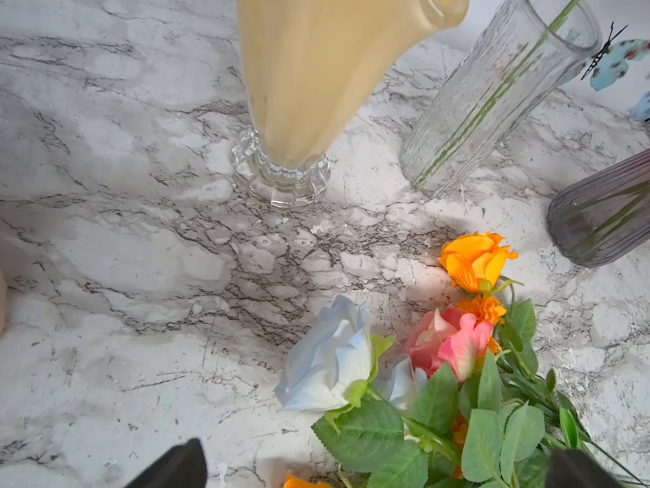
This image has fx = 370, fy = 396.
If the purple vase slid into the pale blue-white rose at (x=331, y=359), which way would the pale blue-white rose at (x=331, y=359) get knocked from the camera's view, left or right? left
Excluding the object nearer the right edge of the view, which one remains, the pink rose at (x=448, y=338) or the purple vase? the pink rose
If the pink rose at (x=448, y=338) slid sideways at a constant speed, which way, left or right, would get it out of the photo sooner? right
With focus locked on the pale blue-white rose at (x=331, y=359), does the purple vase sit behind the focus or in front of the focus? behind the focus
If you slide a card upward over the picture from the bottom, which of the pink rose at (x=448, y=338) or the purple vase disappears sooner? the pink rose
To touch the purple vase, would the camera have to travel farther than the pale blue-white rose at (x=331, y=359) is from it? yes
